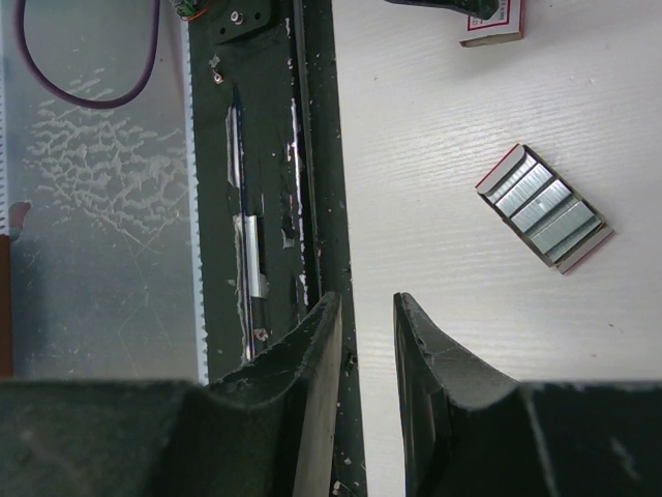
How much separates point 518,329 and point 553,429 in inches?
10.48

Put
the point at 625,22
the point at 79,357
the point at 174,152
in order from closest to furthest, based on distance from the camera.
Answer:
the point at 625,22 < the point at 174,152 < the point at 79,357

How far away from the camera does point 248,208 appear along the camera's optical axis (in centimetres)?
39.4

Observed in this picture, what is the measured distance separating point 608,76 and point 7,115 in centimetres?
69.3

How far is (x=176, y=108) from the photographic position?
0.443 meters

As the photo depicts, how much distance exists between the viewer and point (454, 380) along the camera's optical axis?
0.075 m

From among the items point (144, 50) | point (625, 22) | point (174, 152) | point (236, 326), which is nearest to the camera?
point (625, 22)

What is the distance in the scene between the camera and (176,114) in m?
0.443

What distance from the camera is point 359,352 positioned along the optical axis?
335 millimetres

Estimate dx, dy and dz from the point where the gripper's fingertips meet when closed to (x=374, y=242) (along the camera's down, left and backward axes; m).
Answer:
(-0.021, -0.021, -0.181)

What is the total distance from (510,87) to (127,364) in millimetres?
440

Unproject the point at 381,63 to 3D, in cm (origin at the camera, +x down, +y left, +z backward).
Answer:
(-13.7, -3.8, -32.9)

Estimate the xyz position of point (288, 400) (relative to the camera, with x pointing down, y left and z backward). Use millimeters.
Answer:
(22, 6, -64)

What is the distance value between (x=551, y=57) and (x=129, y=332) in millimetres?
452

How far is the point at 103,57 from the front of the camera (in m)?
0.509

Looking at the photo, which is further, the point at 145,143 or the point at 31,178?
the point at 31,178

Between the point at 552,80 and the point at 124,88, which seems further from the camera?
the point at 124,88

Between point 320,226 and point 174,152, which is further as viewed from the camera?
point 174,152

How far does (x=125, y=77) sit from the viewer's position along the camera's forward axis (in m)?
0.488

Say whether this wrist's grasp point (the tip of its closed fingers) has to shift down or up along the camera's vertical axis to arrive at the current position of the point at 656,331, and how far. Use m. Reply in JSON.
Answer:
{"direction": "down", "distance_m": 0.029}

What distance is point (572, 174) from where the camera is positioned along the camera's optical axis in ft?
0.844

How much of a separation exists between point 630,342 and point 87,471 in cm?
28.2

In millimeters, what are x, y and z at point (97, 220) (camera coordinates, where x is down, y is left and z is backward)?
(-31, 252, -509)

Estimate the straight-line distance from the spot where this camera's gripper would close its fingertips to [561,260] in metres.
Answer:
0.162

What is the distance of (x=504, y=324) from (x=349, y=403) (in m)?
0.141

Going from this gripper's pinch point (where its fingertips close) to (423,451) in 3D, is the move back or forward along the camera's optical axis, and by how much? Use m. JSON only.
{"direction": "back", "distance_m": 0.082}

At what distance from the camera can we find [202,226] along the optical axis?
1.381ft
